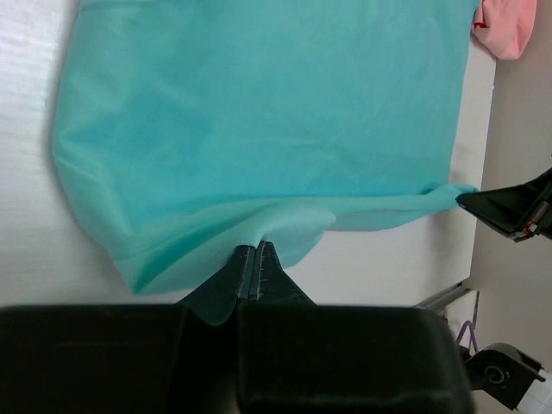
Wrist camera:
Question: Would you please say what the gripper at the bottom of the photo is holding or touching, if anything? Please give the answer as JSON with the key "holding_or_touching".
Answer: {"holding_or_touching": "the edge of a turquoise cloth"}

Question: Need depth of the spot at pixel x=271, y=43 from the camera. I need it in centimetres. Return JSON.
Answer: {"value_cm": 24.0}

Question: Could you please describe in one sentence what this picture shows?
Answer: A turquoise cloth lies on a pale surface with black gripper fingers at its lower edge, another black gripper at its right corner, and a bit of pink fabric at the top right.

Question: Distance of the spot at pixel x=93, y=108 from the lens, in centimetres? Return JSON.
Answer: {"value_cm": 16.2}

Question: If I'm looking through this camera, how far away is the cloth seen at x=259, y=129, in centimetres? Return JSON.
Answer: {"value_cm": 24.5}

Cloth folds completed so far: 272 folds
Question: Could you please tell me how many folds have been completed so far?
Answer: 272 folds

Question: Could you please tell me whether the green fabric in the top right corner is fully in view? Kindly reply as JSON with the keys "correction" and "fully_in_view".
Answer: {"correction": "The fabric in the top right corner is pink, not green.", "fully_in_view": false}

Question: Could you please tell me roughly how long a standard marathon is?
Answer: About 42.2 kilometres

